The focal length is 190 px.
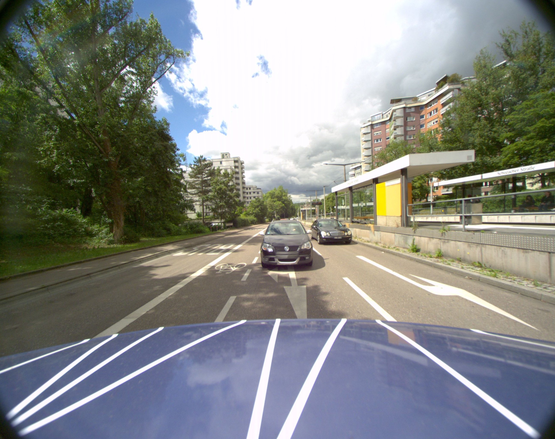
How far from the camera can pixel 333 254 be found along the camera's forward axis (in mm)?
8694

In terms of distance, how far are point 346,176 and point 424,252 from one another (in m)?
26.0

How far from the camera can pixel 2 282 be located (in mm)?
5293

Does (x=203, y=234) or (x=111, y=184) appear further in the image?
(x=203, y=234)

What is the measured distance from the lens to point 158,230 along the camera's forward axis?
2199 cm

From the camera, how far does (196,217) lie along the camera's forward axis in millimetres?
67059

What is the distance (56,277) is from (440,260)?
11.7m

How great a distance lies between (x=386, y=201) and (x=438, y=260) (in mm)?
3617

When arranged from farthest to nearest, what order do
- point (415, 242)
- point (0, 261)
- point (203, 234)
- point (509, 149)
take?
1. point (509, 149)
2. point (203, 234)
3. point (0, 261)
4. point (415, 242)

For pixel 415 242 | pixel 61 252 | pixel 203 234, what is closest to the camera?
pixel 415 242

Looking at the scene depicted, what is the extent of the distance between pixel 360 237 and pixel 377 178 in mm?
4092

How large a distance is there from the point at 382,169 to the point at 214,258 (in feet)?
28.1

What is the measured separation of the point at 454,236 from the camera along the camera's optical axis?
5.79 meters

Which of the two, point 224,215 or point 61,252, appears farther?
point 224,215

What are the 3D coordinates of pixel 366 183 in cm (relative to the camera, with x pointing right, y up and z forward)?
(479, 208, 1068)

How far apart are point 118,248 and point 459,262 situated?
50.6 ft

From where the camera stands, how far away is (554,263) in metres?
3.42

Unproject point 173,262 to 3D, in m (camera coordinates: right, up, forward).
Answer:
(-4.36, -1.69, 8.10)

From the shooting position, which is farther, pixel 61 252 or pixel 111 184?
pixel 111 184

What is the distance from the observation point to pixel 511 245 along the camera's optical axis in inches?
161

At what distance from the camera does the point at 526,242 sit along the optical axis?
426 centimetres

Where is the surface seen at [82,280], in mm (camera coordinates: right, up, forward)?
(-5558, -1648, 5519)

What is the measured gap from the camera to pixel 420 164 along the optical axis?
6929 millimetres
